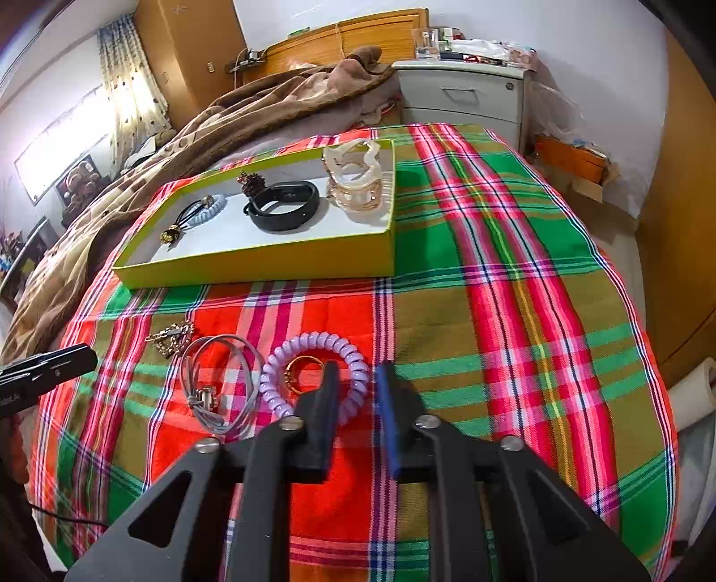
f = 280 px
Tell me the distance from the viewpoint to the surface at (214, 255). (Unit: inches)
6.4in.
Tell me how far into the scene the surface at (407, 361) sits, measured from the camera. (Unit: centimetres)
13.0cm.
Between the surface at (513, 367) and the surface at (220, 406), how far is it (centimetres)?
15.4cm.
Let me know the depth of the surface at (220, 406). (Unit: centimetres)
13.1cm.
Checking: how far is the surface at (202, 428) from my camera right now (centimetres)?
12.2cm.
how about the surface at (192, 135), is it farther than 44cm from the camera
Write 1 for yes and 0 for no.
1
